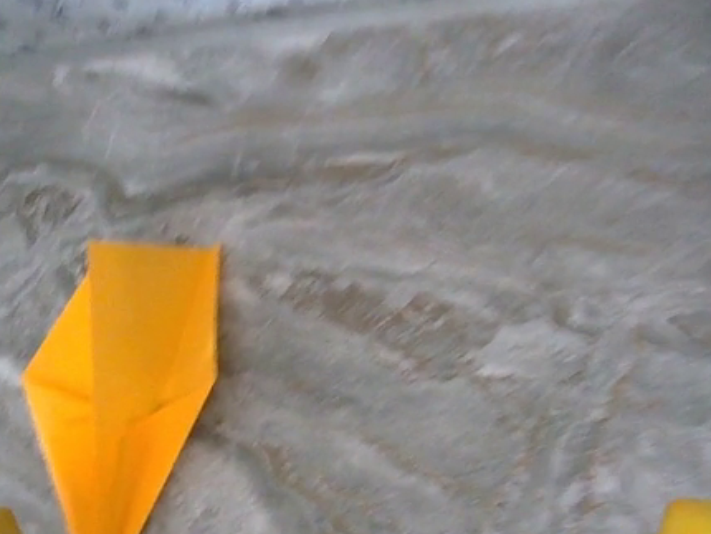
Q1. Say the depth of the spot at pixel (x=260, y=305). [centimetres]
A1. 37.9

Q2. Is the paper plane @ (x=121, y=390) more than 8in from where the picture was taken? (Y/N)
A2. Y

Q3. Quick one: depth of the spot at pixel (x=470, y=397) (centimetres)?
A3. 32.7

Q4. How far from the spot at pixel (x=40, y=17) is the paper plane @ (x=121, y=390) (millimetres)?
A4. 345

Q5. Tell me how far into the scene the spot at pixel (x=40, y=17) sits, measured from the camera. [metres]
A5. 0.517

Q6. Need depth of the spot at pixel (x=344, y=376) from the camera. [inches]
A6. 13.7

